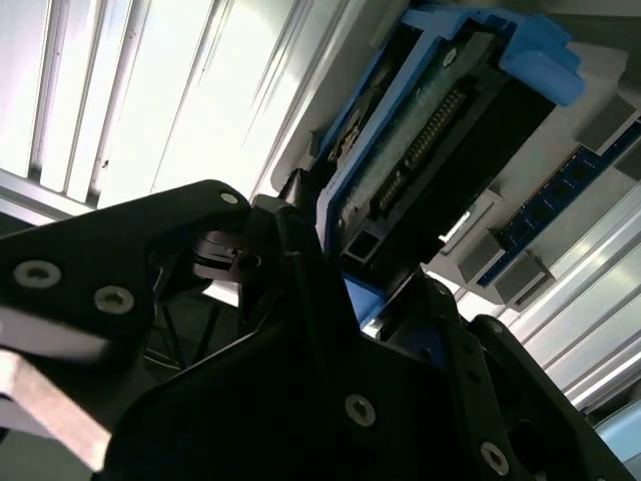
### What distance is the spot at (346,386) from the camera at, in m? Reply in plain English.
The spot at (346,386) has a depth from the camera of 0.067 m.

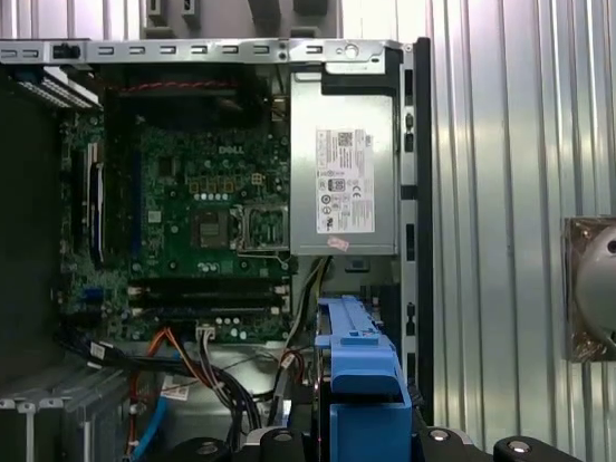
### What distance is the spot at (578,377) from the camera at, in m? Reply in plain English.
The spot at (578,377) has a depth from the camera of 0.474 m.

